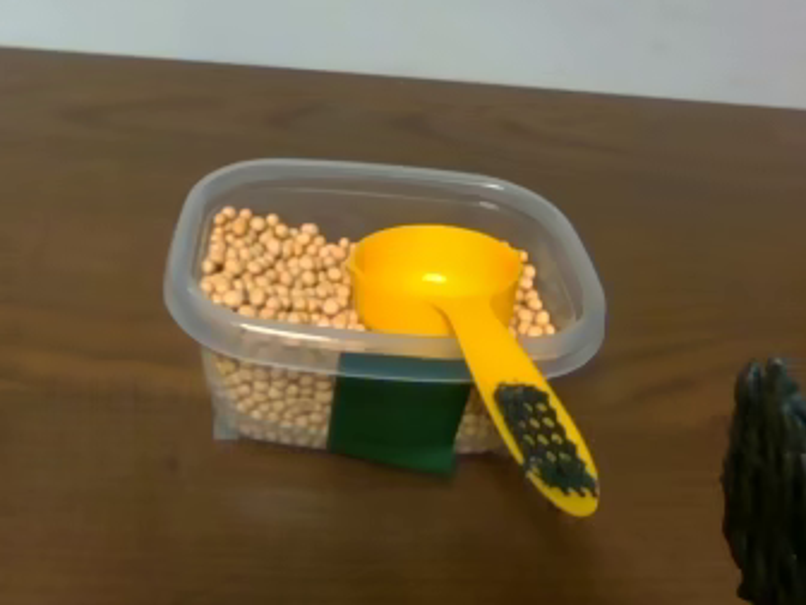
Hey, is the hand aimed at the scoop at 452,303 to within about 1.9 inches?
no
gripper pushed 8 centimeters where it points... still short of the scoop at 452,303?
yes
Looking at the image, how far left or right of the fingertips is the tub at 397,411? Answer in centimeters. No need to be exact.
right: 3 centimeters
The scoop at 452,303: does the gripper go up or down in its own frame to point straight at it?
down
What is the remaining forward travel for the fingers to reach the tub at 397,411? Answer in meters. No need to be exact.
0.15 meters
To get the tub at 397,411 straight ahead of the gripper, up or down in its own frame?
down
